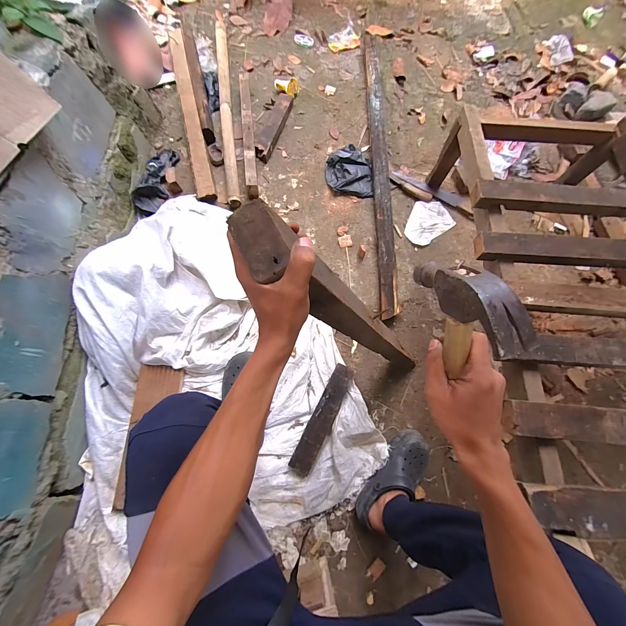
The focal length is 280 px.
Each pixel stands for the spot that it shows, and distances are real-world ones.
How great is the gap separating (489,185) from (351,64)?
1.109 m

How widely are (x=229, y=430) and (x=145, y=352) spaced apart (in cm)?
66.2

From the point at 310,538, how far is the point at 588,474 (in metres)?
0.818

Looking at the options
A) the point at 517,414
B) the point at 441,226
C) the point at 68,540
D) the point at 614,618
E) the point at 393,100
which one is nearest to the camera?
the point at 614,618

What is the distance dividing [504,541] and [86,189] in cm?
120.5

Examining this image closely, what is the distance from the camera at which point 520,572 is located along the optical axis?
0.879ft

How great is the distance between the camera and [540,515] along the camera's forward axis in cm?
48.9

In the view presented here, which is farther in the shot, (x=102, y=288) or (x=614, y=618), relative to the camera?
(x=102, y=288)

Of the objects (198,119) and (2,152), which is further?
(198,119)

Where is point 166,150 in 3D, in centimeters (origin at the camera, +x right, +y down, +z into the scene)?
(-59.6, -66.2, 112.9)

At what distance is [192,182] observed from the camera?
1098 millimetres

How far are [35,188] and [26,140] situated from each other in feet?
0.345

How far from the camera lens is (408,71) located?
130.7 cm

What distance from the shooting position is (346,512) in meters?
0.772

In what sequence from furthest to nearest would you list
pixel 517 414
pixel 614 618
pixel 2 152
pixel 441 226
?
pixel 441 226 → pixel 2 152 → pixel 517 414 → pixel 614 618

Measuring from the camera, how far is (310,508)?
739 millimetres

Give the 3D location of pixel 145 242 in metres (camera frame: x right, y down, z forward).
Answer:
(-0.476, -0.201, 0.790)

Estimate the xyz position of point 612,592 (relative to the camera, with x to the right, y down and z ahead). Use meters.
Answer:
(0.359, 0.335, 0.333)

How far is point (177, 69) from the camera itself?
1.227 m

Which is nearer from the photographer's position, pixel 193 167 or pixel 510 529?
pixel 510 529

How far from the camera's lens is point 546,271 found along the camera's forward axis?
3.242 ft

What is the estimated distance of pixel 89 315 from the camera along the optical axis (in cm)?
71.3

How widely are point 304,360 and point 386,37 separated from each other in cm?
164.1
